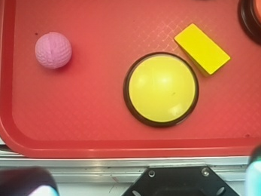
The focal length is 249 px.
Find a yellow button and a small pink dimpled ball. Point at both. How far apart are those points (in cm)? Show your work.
Yellow button: pixel (161, 89), depth ~ 28.1 cm
Small pink dimpled ball: pixel (52, 50), depth ~ 28.6 cm
Gap across the image ~ 13.5 cm
Depth gap = 28.6 - 28.1 = 0.5 cm
Total distance = sqrt(gap across the image**2 + depth gap**2) = sqrt(13.5**2 + 0.5**2) = 13.5 cm
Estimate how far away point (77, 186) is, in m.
0.306
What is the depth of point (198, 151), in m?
0.298
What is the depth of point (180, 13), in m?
0.320
